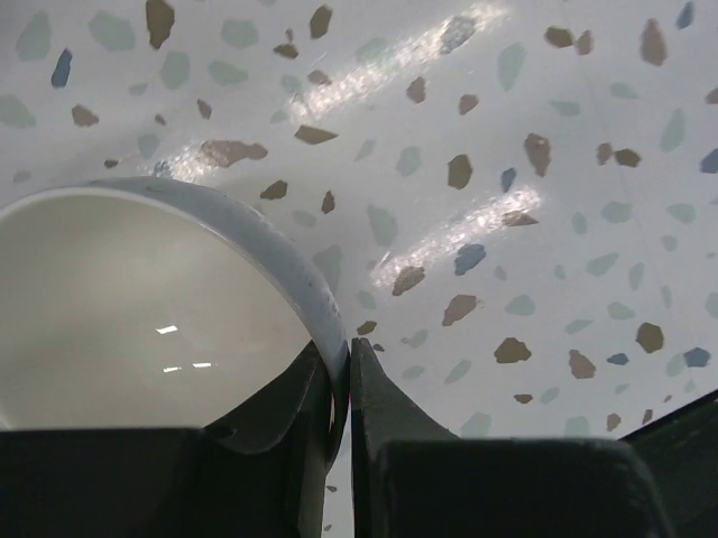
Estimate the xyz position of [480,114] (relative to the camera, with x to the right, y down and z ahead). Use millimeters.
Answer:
(53, -74, 203)

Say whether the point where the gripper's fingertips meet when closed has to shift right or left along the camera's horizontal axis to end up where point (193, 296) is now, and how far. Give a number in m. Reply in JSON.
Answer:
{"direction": "left", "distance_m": 0.064}

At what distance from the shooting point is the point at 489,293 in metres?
0.222

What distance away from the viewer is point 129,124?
7.51 inches

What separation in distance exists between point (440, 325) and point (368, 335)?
37 mm

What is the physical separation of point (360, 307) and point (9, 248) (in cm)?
13.9

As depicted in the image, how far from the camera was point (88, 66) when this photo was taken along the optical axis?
18.4cm

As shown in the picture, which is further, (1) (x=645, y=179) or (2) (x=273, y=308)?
(1) (x=645, y=179)

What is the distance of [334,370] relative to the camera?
0.119 metres

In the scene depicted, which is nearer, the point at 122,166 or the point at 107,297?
the point at 107,297

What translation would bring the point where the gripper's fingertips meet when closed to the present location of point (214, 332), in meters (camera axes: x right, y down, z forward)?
(-0.056, 0.001, 0.038)

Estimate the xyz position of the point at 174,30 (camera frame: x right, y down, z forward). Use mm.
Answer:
(-82, -103, 184)

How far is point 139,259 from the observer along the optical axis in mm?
168

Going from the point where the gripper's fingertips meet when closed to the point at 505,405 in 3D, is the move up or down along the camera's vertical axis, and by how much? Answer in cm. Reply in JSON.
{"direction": "down", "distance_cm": 4.8}

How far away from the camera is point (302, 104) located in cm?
19.5

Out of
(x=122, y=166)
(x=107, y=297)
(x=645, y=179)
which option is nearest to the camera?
(x=107, y=297)

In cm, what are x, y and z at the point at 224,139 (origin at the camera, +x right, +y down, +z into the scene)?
(-6.3, -6.0, 19.5)

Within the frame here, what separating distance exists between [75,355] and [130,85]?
4.54 inches

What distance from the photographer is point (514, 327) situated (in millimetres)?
227

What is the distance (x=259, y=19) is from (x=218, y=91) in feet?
0.116

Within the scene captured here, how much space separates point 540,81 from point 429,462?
0.208 m

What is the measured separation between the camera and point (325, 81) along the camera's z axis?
0.636 feet

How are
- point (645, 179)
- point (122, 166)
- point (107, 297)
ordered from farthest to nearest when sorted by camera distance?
point (645, 179) > point (122, 166) > point (107, 297)

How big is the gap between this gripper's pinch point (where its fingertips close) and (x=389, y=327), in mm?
76

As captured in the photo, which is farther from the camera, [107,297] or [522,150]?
[522,150]

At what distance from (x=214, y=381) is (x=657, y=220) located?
22.9cm

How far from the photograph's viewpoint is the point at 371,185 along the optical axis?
20.6cm
